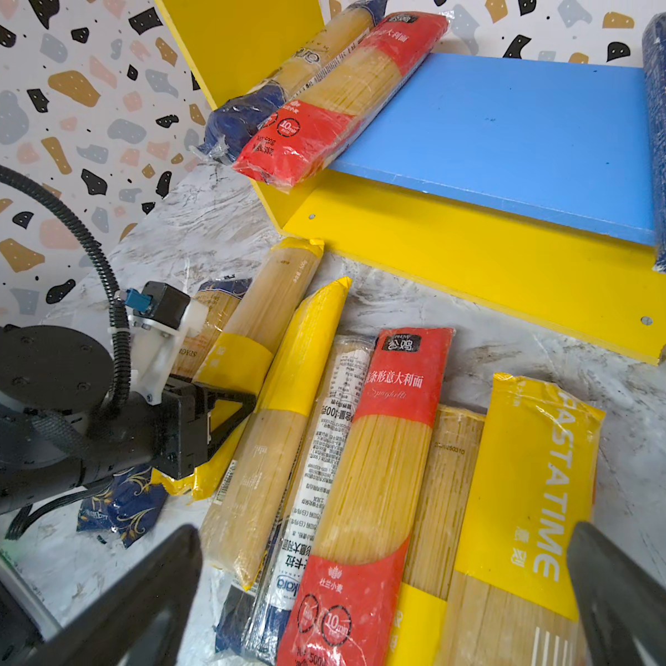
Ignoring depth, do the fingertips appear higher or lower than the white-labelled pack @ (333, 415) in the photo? lower
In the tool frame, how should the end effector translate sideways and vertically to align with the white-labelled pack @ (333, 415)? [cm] left 4.5 centimetres, then down 13.6 centimetres
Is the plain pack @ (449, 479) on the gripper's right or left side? right
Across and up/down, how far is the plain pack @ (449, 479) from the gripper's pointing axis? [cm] right 5.5 centimetres, then down 15.2 centimetres
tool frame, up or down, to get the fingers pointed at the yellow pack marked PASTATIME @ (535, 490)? down
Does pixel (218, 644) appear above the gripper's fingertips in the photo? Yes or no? no
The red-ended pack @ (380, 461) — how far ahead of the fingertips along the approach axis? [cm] 17.0 centimetres
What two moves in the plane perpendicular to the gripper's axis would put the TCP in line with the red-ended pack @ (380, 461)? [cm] left 0.1 centimetres, then down 14.4 centimetres
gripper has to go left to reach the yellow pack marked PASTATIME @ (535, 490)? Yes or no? no
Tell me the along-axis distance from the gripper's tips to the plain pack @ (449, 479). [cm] 15.9 centimetres
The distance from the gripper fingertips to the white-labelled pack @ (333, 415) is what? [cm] 26.0 centimetres
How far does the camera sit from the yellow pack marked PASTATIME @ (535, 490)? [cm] 26.5 centimetres
